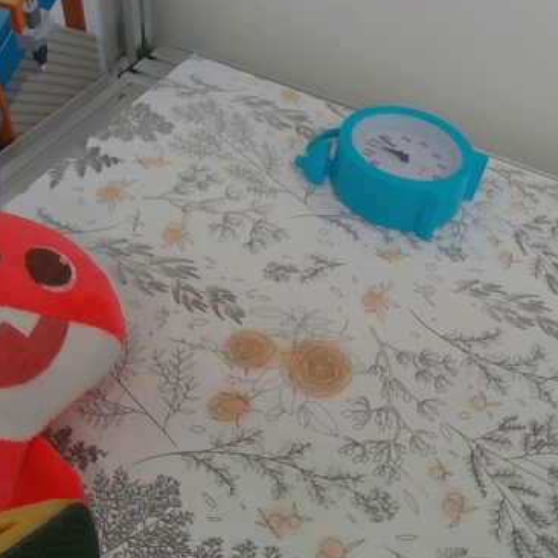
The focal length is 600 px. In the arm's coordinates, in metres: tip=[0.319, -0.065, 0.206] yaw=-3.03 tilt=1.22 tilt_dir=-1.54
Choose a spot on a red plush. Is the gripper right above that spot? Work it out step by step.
Red plush: pixel (5, 317)
Where the gripper would land: below the image
Error right in the image: about -0.128 m
Error up in the image: about 0.119 m
Image right, in the arm's axes = (cos(yaw), sin(yaw)) = (cos(-3.03), sin(-3.03)) = (-0.994, -0.111)
Image up, in the arm's axes = (-sin(yaw), cos(yaw)) = (0.111, -0.994)
Move = error right * image right + error up * image up = -0.128 * (-0.994, -0.111) + 0.119 * (0.111, -0.994) = (0.140, -0.104) m
Goal = tip + move = (0.319, -0.065) + (0.140, -0.104) = (0.459, -0.169) m
Distance to move = sqrt(0.140^2 + (-0.104)^2) = 0.174 m
Lined up (within 0.02 m)? 0.174 >= 0.02, so no
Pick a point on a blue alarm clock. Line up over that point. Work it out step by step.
Blue alarm clock: pixel (401, 166)
Where the gripper would land: below the image
Error right in the image: about 0.053 m
Error up in the image: about 0.347 m
Image right, in the arm's axes = (cos(yaw), sin(yaw)) = (cos(-3.03), sin(-3.03)) = (-0.994, -0.111)
Image up, in the arm's axes = (-sin(yaw), cos(yaw)) = (0.111, -0.994)
Move = error right * image right + error up * image up = 0.053 * (-0.994, -0.111) + 0.347 * (0.111, -0.994) = (-0.014, -0.351) m
Goal = tip + move = (0.319, -0.065) + (-0.014, -0.351) = (0.305, -0.416) m
Distance to move = sqrt((-0.014)^2 + (-0.351)^2) = 0.351 m
Lined up before the move (within 0.02 m)? 0.351 >= 0.02, so no
